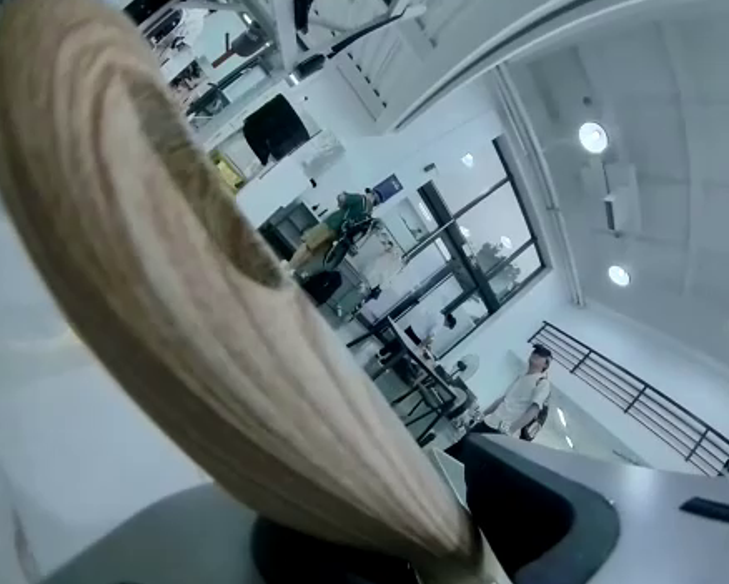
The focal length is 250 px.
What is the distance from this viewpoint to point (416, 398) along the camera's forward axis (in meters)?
3.236

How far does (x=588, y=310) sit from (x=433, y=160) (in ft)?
17.557

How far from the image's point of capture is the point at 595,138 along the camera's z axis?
2.595 meters

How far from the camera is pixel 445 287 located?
4.995 metres

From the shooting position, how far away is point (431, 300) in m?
5.011

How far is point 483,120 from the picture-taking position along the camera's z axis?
12.443 ft

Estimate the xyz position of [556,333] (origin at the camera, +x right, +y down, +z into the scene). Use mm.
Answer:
(4718, 971, 4986)

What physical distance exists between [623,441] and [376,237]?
5850 millimetres

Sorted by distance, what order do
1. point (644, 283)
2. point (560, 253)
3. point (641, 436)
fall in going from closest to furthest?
1. point (641, 436)
2. point (644, 283)
3. point (560, 253)

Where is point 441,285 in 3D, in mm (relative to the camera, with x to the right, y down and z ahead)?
(1564, -155, 4972)

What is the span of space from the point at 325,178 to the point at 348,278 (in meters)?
1.537

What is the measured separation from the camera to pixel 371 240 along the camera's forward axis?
407.4 centimetres

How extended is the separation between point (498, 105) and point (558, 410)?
6.859 m

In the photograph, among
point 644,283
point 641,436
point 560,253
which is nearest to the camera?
point 641,436

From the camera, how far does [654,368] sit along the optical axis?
2.806 metres

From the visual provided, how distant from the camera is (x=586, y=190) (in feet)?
11.667

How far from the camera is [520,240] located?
16.570ft

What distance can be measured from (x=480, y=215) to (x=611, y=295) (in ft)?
12.799

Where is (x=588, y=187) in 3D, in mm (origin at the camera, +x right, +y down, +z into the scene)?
(4116, -2202, 3478)

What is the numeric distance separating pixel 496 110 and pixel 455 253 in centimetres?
290.8

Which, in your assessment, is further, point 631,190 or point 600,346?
point 600,346

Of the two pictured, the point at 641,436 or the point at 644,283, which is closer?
the point at 641,436

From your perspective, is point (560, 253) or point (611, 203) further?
point (560, 253)
